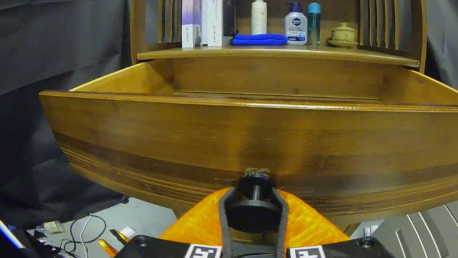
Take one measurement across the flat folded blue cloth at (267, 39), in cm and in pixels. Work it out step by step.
Actual span ≈ 13.4 cm
Opposite edges: (232, 39), (288, 39)
Span in the image = 288 - 232 = 56 px
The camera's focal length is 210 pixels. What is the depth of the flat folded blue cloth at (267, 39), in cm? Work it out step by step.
Distance = focal length · actual span / span in the image = 210 · 13.4 / 56 = 50.2 cm
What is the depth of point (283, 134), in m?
0.139
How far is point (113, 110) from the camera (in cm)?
14.7
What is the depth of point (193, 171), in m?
0.160
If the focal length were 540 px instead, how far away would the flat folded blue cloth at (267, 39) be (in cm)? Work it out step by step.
Distance = focal length · actual span / span in the image = 540 · 13.4 / 56 = 129.2 cm
